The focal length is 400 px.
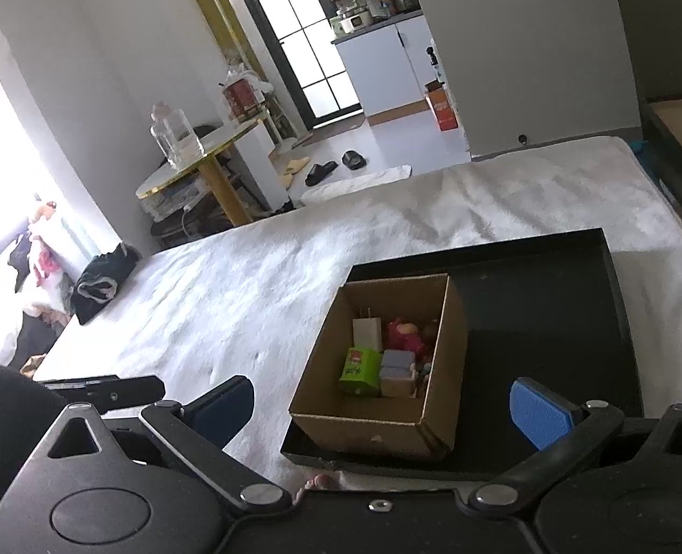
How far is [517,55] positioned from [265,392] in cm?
150.9

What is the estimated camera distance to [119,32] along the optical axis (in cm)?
150.7

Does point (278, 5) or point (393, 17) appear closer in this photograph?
point (393, 17)

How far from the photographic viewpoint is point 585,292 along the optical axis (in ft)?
1.392

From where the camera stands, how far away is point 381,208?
0.817 metres

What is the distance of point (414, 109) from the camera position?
2627 millimetres

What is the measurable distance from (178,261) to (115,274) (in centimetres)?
31.9

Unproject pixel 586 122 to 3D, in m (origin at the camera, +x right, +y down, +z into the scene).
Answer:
(1.035, -0.676, 1.379)

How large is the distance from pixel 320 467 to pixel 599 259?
1.433 feet

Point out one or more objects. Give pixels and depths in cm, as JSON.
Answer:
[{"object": "box", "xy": [443, 358], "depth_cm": 36.5}, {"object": "green carton", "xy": [358, 370], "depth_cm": 43.3}]

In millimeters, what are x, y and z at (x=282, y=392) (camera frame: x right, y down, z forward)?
(-82, 157, 529)

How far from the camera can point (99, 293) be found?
1.173 meters

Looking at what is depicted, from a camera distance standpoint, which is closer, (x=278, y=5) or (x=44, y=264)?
(x=44, y=264)

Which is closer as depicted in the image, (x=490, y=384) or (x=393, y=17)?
(x=490, y=384)

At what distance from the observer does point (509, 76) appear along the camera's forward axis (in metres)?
1.363

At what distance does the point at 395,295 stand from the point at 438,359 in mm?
129

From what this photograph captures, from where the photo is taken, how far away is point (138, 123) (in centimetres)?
174.7

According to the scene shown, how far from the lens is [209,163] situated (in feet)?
4.069
